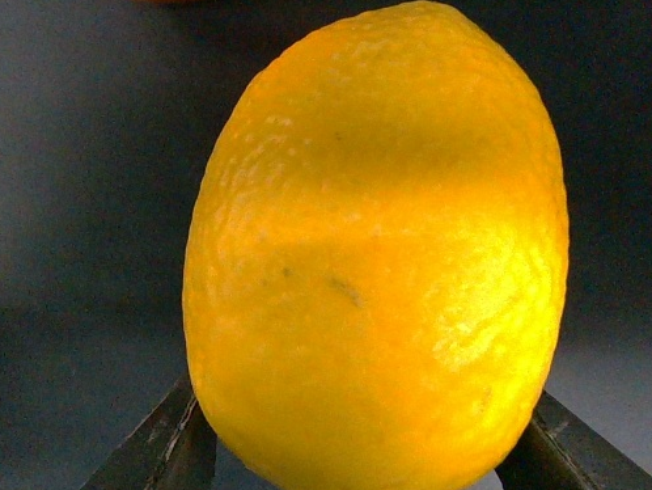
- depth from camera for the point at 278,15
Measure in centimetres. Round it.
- Approximately 22 centimetres.
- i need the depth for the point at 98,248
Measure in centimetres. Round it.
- Approximately 21 centimetres.
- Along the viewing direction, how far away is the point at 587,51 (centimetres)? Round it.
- Approximately 22 centimetres.
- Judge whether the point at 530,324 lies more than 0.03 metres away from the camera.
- Yes.
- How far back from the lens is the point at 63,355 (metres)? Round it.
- Approximately 0.20 metres.
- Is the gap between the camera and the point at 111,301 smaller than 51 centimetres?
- Yes.
